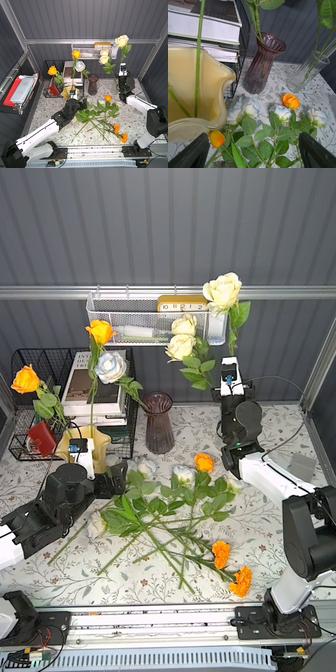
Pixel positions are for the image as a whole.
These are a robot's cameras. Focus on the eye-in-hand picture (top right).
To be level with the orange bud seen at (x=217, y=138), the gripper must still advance 101 mm.
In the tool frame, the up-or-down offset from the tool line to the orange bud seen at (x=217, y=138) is 149 mm down.
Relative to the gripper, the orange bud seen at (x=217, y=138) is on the left.
